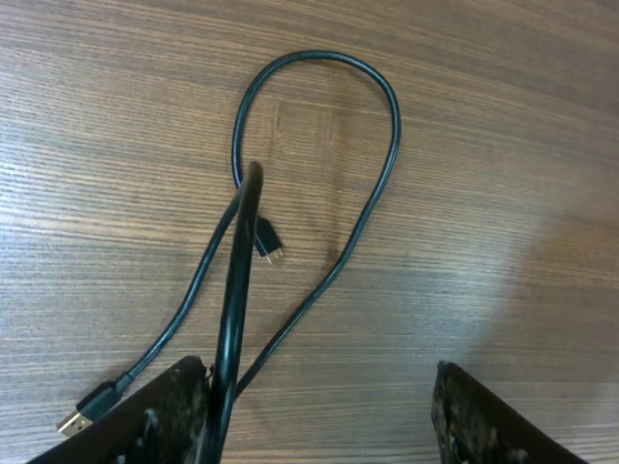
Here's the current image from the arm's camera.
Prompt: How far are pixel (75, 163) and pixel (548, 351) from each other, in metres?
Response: Around 0.365 m, point to point.

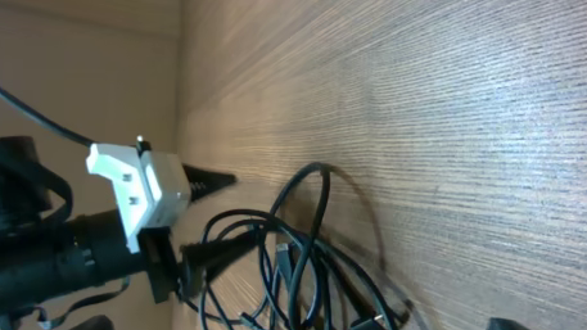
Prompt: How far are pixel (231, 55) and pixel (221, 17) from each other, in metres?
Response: Around 0.085 m, point to point.

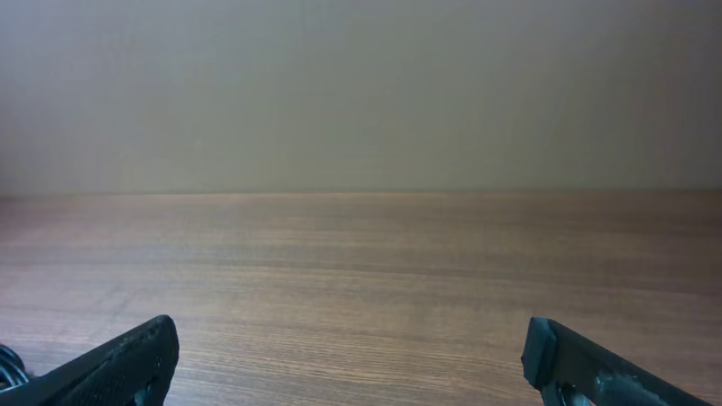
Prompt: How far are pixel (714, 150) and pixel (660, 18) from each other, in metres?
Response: Around 0.212 m, point to point.

